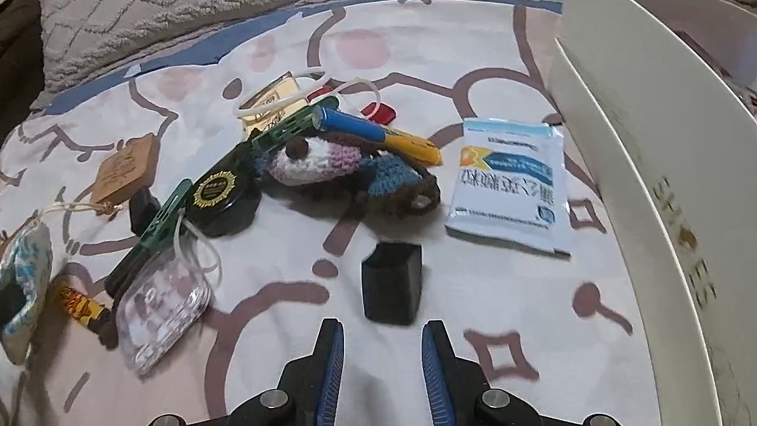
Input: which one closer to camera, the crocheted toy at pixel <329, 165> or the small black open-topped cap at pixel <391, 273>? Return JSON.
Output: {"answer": "small black open-topped cap"}
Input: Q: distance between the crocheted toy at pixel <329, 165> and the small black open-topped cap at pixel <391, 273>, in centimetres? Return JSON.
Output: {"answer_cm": 7}
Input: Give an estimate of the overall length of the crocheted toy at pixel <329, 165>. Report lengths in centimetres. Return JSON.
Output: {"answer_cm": 9}
